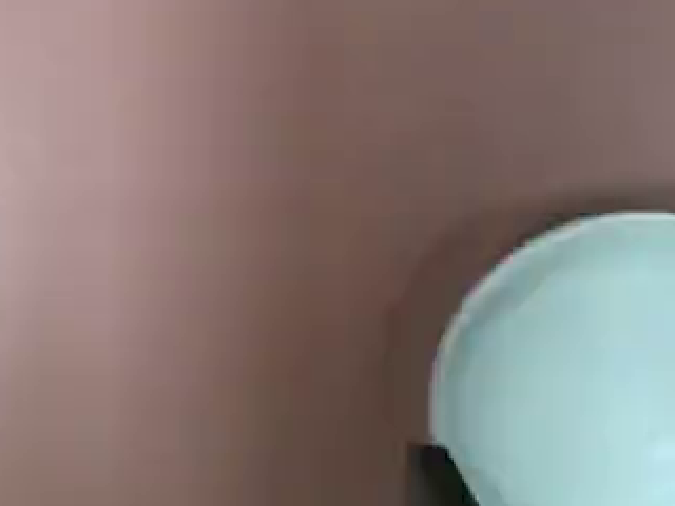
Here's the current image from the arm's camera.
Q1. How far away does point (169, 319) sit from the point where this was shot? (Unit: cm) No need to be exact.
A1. 45 cm.

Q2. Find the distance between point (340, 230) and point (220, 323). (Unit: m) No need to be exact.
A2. 0.08 m.

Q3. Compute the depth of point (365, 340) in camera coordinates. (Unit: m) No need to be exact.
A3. 0.47 m.

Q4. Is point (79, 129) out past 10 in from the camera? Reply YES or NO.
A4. YES.

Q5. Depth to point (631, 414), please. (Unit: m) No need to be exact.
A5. 0.49 m.

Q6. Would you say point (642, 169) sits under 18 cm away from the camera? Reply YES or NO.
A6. NO.

